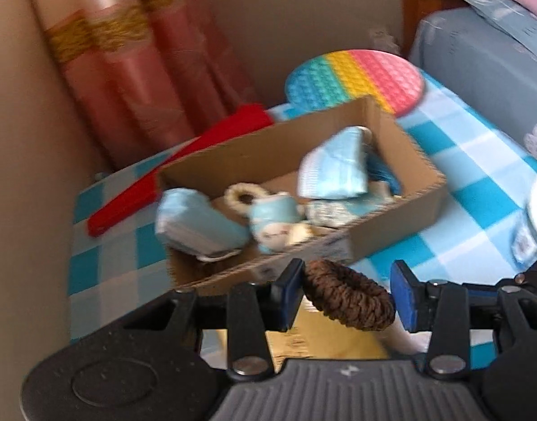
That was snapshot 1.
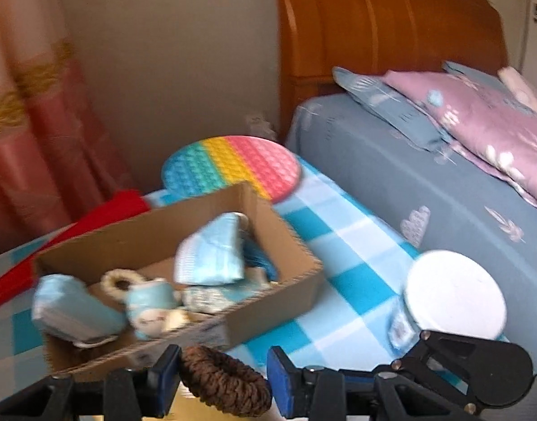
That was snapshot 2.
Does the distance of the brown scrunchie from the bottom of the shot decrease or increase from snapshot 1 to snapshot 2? decrease
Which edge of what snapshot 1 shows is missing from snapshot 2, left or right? left
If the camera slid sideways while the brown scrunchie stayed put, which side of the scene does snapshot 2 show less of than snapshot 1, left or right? left
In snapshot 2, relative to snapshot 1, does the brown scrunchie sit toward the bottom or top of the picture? bottom
